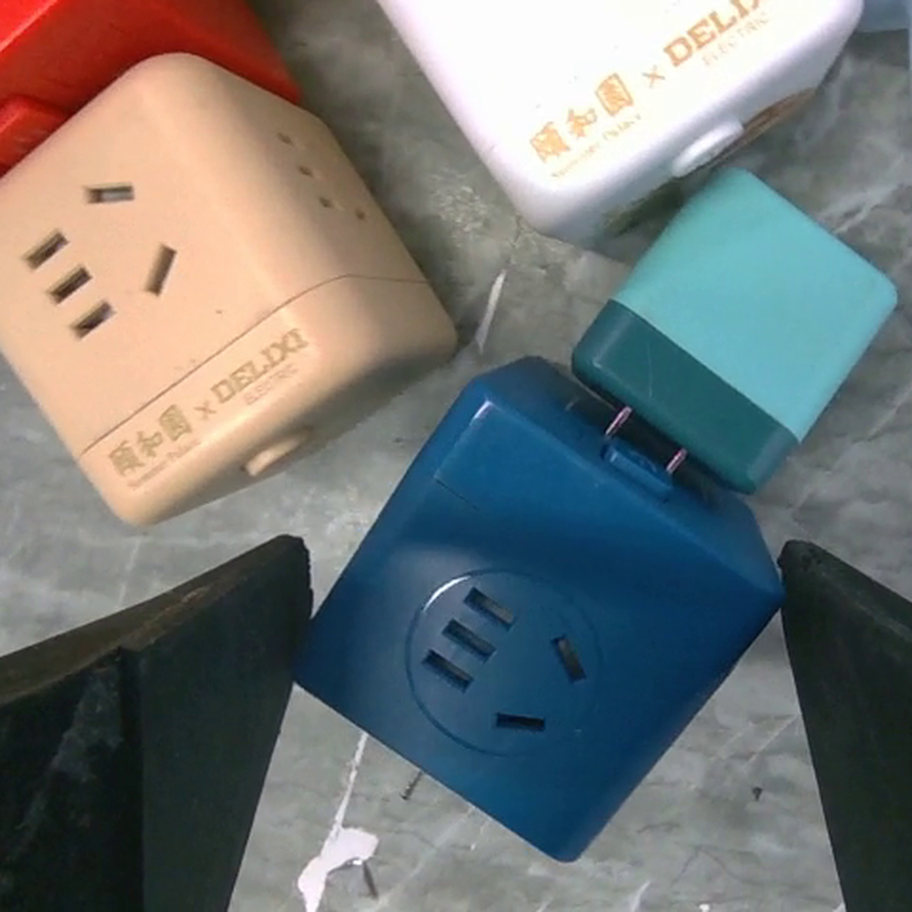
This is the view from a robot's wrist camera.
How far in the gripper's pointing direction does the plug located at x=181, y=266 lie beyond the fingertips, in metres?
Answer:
about 0.019 m
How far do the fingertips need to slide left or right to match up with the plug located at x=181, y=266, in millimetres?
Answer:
53 mm to the left
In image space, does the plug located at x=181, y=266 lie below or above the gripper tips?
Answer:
above
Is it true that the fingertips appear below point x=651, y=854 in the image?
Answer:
no
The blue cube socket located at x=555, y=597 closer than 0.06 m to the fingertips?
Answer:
yes
